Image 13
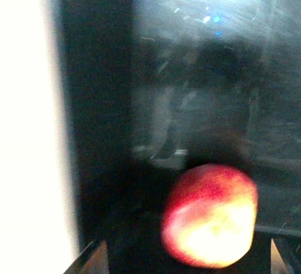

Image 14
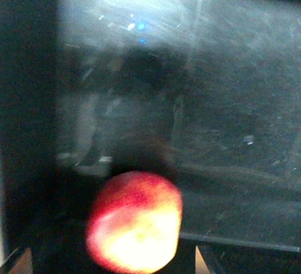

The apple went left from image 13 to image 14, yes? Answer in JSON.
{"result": "yes"}
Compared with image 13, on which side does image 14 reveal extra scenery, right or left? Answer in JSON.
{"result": "right"}
